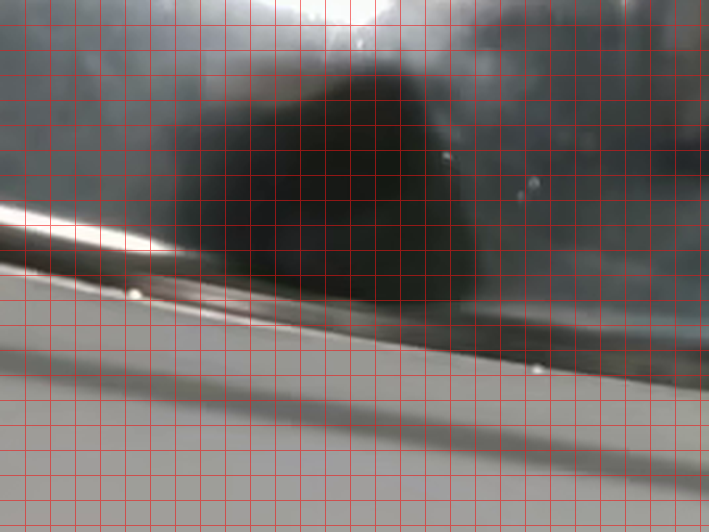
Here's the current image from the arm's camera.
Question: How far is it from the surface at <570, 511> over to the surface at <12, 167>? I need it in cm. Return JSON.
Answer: {"estimate_cm": 5.7}

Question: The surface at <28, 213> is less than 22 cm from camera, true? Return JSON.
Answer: {"estimate": true}

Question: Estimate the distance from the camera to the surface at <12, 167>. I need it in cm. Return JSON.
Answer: {"estimate_cm": 14.1}

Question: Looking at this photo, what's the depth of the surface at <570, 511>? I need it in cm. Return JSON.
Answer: {"estimate_cm": 14.0}

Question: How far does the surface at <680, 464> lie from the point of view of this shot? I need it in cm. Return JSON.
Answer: {"estimate_cm": 14.1}

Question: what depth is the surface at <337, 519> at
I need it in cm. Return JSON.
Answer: {"estimate_cm": 14.2}

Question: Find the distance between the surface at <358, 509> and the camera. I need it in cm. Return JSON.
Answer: {"estimate_cm": 14.2}

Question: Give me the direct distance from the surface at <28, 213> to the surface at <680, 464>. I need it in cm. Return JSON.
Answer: {"estimate_cm": 6.1}

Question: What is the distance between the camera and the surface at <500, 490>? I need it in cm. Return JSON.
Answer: {"estimate_cm": 14.2}

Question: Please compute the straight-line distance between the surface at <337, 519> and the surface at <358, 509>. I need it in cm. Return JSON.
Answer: {"estimate_cm": 0.2}

